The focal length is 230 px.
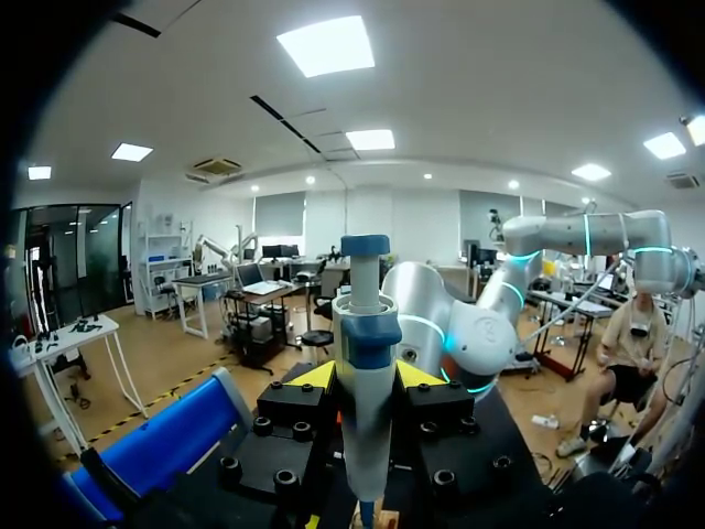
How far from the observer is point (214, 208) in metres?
4.61

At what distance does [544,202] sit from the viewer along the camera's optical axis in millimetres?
4435

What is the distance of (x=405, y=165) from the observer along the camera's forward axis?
3.62 meters

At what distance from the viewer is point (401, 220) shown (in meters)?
5.17

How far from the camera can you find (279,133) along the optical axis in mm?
2467

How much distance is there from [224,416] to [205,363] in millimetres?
2372

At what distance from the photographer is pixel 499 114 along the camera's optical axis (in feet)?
5.55

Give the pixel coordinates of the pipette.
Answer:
(366, 419)

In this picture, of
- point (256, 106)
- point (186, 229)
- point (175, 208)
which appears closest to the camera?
point (256, 106)

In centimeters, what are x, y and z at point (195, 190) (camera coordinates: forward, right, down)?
(394.2, -372.8, -189.7)

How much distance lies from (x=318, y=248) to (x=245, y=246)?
2.52 meters

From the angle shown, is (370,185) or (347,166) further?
(370,185)

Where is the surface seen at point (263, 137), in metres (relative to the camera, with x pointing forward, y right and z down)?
(2.485, -1.315, -1.825)

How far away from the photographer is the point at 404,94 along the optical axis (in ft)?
5.53

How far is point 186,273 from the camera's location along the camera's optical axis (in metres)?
3.78

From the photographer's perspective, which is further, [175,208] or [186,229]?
[186,229]

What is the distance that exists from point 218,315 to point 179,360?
1633 millimetres

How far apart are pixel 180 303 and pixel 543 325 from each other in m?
4.56
